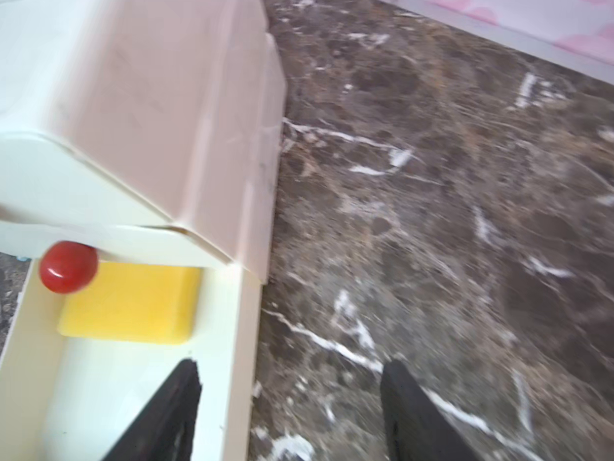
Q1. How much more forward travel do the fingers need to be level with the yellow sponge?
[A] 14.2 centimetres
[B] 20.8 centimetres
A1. A

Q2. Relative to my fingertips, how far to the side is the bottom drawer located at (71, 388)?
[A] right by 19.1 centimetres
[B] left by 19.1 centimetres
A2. B

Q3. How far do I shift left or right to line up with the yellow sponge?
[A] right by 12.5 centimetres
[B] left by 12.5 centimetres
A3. B

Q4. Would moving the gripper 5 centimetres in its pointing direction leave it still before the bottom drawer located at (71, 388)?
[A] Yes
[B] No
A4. A

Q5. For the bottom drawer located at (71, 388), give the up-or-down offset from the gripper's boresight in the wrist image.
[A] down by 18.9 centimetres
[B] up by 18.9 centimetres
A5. A

